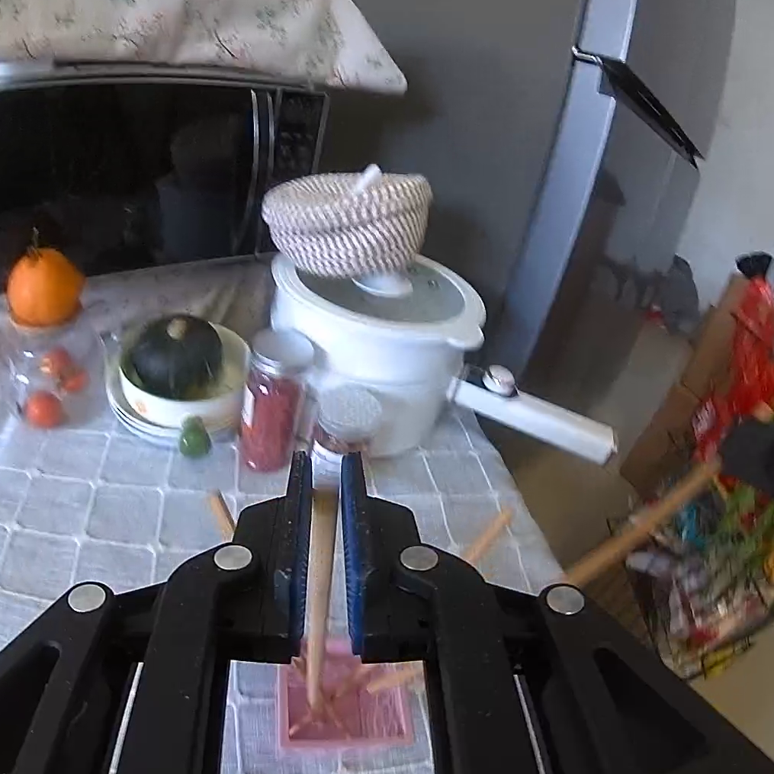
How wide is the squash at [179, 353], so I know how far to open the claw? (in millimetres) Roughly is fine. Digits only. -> 103
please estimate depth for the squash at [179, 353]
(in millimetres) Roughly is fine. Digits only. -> 482
